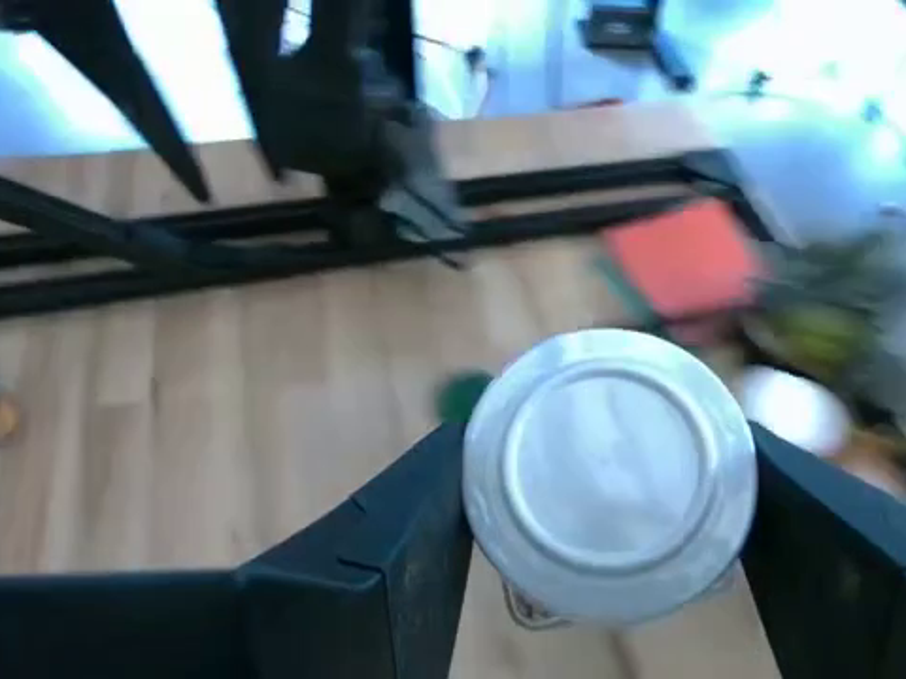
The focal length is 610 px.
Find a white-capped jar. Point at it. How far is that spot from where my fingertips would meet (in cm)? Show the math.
Where the fingertips would meet: pixel (603, 445), depth ≈ 10.9 cm
White-capped jar: pixel (610, 487), depth ≈ 9.1 cm
Forward = object depth - fingertip depth = 9.1 - 10.9 = -1.8 cm
Right of the fingertips ≈ -0.1 cm
Down from the fingertips ≈ 0.3 cm
Total distance = sqrt(forward^2 + right^2 + down^2) = sqrt((-1.8)^2 + (-0.1)^2 + 0.3^2) = 1.8 cm
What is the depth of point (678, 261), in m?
0.577
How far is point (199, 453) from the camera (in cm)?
43.6
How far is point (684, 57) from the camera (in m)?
2.302
